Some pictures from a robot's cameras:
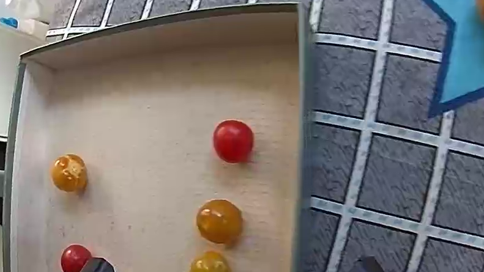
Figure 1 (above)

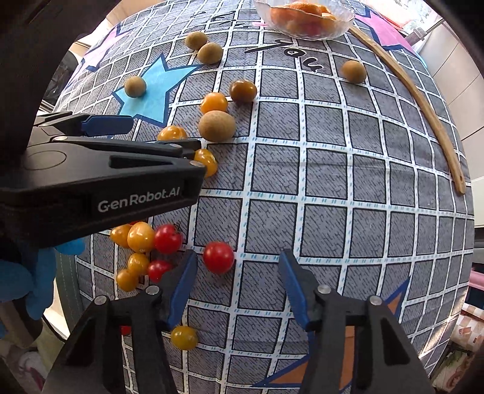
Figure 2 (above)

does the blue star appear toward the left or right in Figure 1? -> Right
